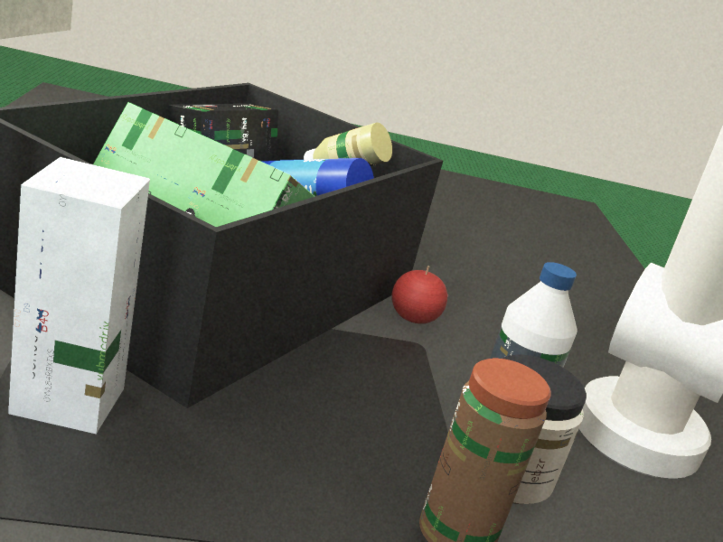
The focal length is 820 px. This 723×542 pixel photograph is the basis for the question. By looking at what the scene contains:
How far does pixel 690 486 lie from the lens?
78.7cm

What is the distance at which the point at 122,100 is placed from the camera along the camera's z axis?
908 millimetres

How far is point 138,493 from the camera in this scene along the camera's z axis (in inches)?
24.06

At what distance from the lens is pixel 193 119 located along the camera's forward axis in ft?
3.067

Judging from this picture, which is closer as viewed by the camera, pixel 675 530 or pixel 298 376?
pixel 675 530

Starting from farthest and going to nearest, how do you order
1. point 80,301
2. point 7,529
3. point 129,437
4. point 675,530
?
point 675,530 → point 129,437 → point 80,301 → point 7,529

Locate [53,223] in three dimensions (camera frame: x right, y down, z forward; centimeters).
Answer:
(-21.9, -3.4, 58.5)

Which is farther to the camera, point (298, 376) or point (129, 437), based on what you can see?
point (298, 376)

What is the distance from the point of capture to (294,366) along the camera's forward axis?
2.674ft

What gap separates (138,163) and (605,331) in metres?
0.613

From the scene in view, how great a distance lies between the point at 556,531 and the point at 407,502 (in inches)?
5.04

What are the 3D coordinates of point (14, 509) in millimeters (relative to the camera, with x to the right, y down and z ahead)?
(-241, 165, 571)

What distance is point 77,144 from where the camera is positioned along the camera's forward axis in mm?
879

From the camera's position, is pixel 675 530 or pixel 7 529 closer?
pixel 7 529

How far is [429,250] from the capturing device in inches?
46.04

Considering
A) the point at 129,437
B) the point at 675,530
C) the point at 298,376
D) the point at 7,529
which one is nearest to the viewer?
the point at 7,529

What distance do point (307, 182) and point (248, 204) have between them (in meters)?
0.148

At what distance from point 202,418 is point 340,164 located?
33.6 centimetres

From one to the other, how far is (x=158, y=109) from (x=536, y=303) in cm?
50.2

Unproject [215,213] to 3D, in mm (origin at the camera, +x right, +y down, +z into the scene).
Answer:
(-141, -56, 797)

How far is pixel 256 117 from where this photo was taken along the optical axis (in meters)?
0.984

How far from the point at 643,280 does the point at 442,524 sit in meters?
0.314

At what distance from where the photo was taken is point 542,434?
665 millimetres
